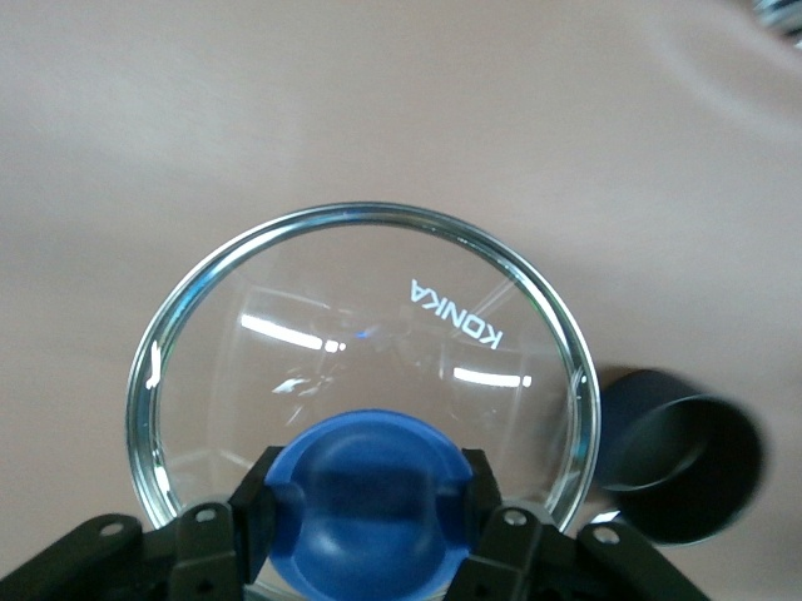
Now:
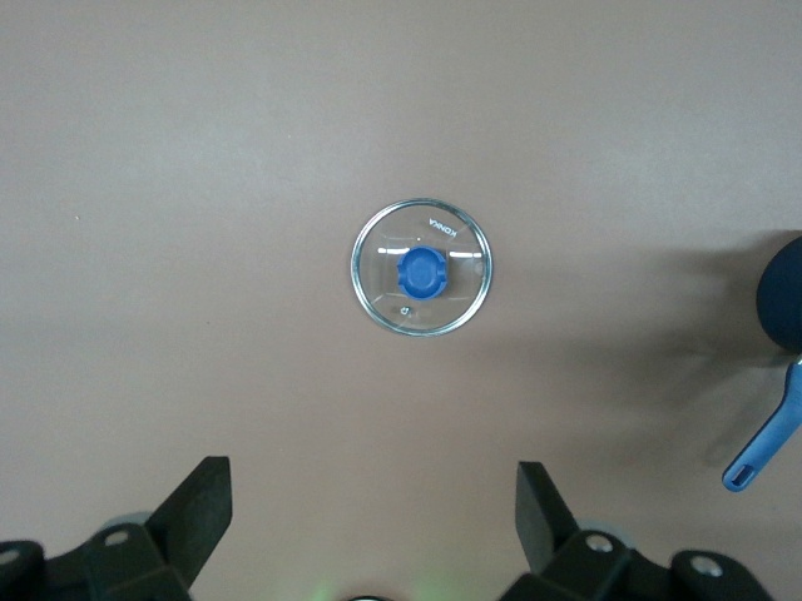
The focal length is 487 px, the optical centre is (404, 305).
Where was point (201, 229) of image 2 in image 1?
out of view
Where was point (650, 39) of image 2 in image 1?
[519, 110]
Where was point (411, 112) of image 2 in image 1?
[212, 132]
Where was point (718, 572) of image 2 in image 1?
on the gripper
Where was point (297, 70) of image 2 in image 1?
[55, 40]
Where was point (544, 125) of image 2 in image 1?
[379, 185]
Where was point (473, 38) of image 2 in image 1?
[304, 56]
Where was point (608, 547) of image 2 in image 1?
on the gripper
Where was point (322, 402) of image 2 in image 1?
[55, 472]
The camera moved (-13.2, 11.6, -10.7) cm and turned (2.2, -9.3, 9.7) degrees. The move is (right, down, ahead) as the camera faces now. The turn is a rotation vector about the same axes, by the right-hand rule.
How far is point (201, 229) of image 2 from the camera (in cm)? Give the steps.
Match in image 1: out of view, so can't triangulate
Depth by eye: about 60.7 cm
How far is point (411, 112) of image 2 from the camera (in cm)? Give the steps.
Match in image 1: (212, 132)
Lens distortion: small
With the camera's turn undone = (212, 132) rotated by (-2.2, 9.3, -9.7) degrees = (277, 187)
Parallax in x = 277 - 411 = -134 px
Pixels from centre = 277 - 404 = -127 px
Depth = (focal length * move right - pixels from centre * move ahead) / parallax = (487 * (-13.2) - (-127) * (-10.7)) / (-134) = (-6428.4 - 1358.9) / (-134) = -7787.3 / (-134) = 58.1 cm
